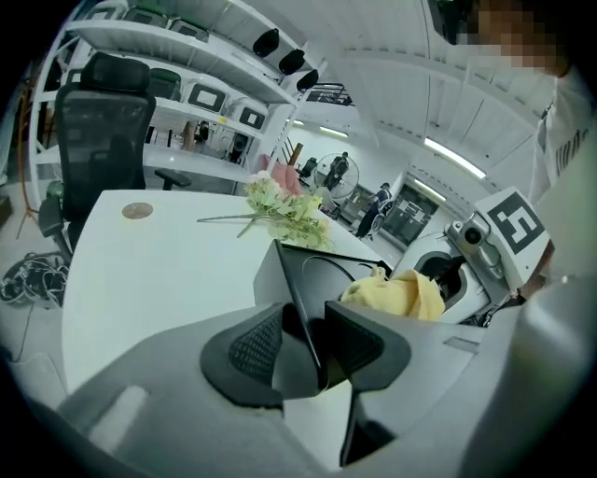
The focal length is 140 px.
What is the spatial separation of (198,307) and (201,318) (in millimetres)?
14

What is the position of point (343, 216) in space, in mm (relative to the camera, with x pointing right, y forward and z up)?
(1476, 4504, 624)

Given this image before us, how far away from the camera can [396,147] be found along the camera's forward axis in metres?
3.180

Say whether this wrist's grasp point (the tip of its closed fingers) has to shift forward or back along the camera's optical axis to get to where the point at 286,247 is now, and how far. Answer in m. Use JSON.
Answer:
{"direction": "forward", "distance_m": 0.053}

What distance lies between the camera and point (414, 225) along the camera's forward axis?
4.531 m

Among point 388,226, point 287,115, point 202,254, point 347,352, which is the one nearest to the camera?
point 347,352

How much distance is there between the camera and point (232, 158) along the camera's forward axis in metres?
3.213

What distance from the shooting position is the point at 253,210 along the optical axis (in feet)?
1.277

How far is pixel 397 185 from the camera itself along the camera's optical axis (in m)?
3.928

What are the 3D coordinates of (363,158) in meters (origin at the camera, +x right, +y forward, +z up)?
(2.020, 3.887, 2.413)

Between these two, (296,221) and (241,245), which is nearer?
(241,245)

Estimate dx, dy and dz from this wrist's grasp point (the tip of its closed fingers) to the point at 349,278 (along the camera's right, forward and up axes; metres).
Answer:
(0.057, 0.061, -0.003)

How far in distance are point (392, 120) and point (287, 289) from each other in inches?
155.21

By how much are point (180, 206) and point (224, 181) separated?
1934mm

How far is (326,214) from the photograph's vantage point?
1.980 meters

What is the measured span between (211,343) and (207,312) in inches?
4.10

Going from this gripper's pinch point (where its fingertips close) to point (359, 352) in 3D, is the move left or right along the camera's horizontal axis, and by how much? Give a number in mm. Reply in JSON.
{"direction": "right", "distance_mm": 30}

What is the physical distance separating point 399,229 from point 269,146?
5444mm

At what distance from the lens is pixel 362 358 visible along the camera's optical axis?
0.066m

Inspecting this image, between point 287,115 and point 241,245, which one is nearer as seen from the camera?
point 241,245

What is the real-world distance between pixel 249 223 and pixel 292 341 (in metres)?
0.262

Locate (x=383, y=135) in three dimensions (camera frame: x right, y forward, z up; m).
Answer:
(2.201, 2.884, 2.576)

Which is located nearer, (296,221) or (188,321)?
(188,321)

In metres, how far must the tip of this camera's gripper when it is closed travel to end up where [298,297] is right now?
0.010

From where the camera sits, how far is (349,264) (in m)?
0.201

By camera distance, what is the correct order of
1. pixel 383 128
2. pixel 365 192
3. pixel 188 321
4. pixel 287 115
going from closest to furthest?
pixel 188 321
pixel 287 115
pixel 383 128
pixel 365 192

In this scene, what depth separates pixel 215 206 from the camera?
30.6cm
